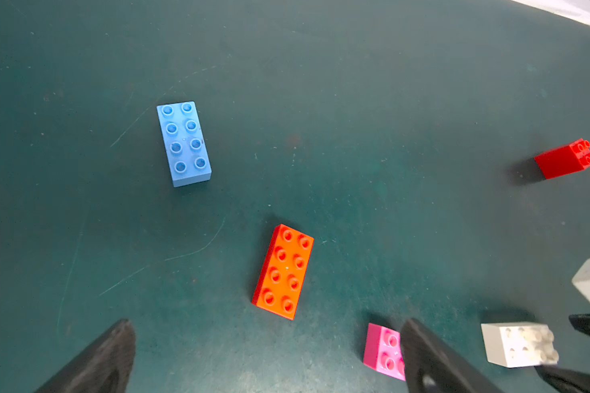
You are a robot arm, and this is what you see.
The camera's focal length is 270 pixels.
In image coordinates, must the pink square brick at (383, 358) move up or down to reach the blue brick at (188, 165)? up
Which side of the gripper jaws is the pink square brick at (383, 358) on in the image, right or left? right
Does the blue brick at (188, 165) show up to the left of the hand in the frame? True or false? true
